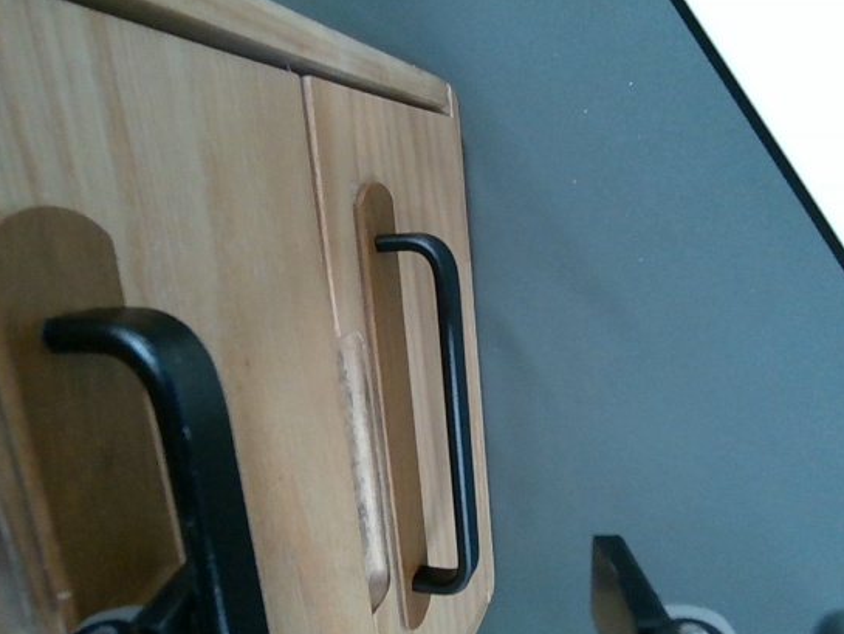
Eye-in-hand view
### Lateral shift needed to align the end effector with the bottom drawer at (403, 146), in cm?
1.2 cm to the left.

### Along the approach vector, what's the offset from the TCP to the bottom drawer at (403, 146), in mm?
146 mm.

